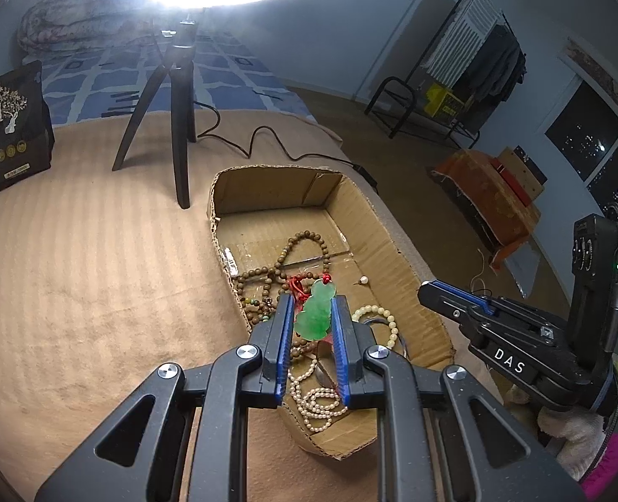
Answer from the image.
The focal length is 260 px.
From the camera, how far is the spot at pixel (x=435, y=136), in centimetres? Maybe 220.3 cm.
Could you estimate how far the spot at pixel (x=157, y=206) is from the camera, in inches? 9.9 in, roughly.
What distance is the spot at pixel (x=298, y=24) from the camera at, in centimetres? Its depth is about 111.3 cm.
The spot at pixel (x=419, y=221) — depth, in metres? 1.103 m, roughly.
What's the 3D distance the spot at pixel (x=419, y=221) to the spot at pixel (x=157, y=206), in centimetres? I get 109.1 cm.
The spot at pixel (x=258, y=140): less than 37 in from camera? yep
